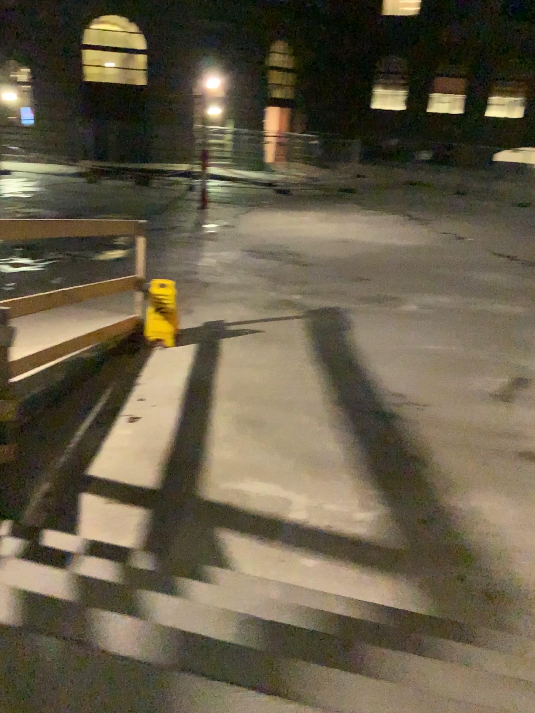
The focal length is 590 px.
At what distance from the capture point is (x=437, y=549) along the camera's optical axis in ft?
10.9

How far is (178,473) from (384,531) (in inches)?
53.7

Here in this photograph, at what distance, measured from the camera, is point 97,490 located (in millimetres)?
3621

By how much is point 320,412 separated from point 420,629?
2422 millimetres

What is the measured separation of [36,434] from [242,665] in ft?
9.28

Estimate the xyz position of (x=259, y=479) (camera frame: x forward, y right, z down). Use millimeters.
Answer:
(3883, -48, 857)

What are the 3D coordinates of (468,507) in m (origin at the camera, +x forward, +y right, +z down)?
(3.71, 1.27, 0.99)

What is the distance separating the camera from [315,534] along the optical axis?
3.38 meters

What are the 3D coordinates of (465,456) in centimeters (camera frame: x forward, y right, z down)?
(425, 143, 78)

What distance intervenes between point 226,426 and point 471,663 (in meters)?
2.67

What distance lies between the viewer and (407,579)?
3055mm

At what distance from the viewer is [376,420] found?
4684mm

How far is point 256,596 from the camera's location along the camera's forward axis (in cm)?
252

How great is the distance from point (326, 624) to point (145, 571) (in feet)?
2.66

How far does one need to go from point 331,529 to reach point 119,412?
196 centimetres

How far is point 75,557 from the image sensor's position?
2.59m

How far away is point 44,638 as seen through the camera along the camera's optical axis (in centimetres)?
170

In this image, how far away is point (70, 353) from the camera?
4762 mm
